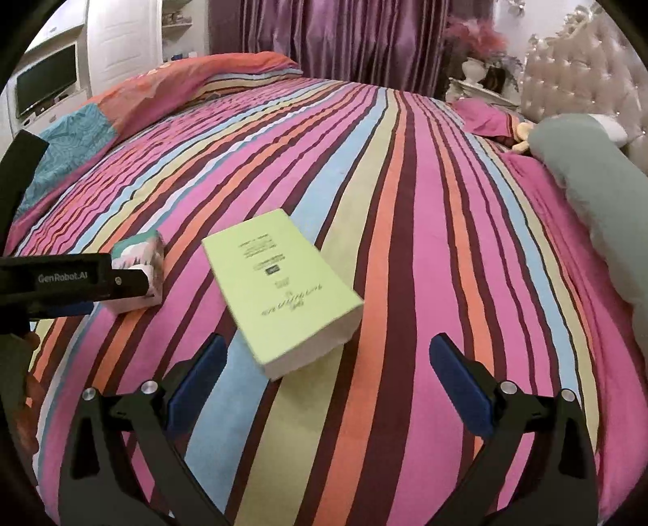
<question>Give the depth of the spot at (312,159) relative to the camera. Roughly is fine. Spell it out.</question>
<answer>Twelve inches</answer>
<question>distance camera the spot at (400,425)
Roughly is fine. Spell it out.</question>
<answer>Four inches</answer>
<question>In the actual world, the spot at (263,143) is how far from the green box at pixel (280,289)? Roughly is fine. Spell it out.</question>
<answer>Twelve inches</answer>
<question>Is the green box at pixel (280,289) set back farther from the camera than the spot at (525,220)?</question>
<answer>Nope</answer>
